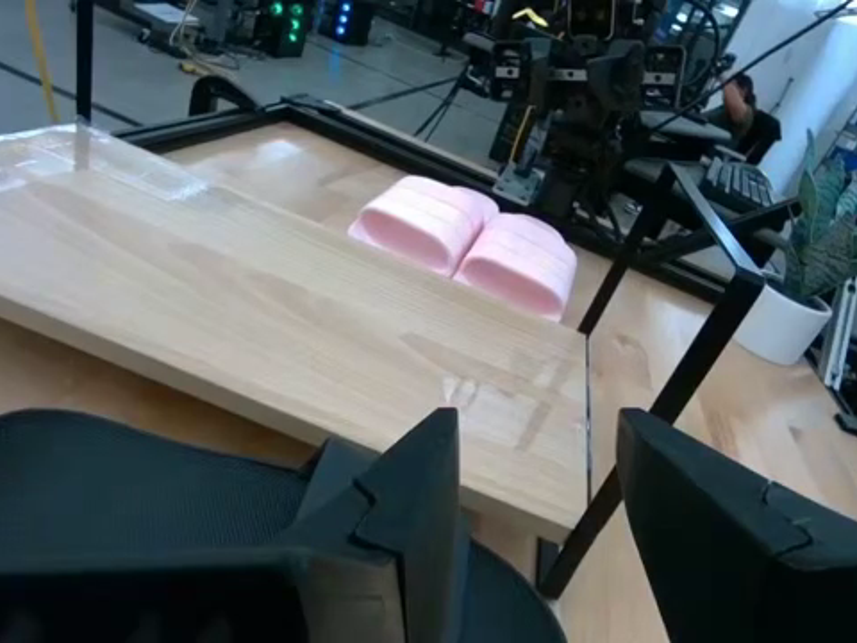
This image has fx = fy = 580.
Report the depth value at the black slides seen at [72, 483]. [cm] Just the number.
20.3
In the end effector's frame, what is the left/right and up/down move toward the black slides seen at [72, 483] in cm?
15.8 left / 6.6 down
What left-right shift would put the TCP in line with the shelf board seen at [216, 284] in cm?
15.3 left
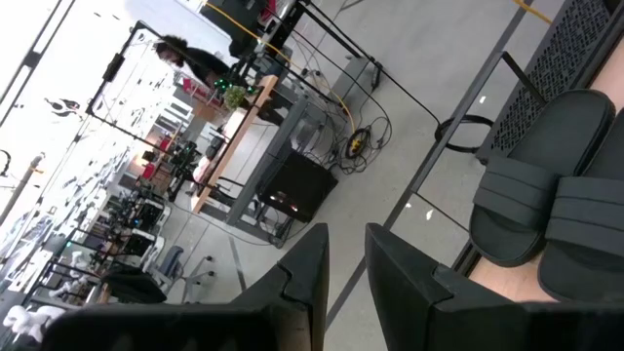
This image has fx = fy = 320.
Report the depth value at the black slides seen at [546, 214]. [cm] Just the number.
34.7
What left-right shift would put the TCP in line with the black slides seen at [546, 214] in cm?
24.7 right
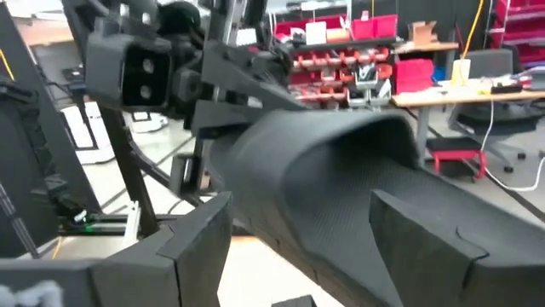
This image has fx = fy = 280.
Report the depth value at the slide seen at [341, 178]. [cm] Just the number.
16.6
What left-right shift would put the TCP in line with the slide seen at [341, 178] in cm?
3.0 right
